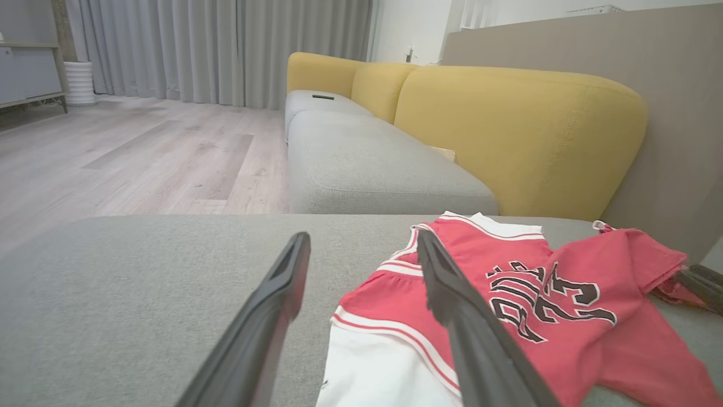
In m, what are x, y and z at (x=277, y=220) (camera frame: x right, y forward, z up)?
(-0.128, 0.419, -0.006)

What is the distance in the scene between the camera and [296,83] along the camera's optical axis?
2.656m

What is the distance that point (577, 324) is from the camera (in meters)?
0.261

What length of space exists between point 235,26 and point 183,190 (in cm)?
268.4

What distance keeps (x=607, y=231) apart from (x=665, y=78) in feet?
2.080

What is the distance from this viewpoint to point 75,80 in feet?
7.279

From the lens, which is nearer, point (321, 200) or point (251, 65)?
point (321, 200)

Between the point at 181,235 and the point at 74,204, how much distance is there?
107.8 centimetres

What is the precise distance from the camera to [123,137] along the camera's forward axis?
5.764 feet

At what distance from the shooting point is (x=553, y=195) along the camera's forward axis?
0.731 meters

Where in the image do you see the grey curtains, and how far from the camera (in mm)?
(225, 51), 3034 mm

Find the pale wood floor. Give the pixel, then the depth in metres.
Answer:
[140,152], 1.563 metres

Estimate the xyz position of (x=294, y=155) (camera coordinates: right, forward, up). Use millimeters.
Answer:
(-243, 995, 219)

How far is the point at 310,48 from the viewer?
324.1 centimetres

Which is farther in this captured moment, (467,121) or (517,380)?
(467,121)

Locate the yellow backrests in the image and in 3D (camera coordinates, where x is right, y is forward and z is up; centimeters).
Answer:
(526, 130), at (45.7, 75.6, 23.8)

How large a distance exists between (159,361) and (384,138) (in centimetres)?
98.6

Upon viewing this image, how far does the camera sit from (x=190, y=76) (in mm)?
3071

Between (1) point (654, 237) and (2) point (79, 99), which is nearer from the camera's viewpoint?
(1) point (654, 237)

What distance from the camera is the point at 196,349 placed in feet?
0.692
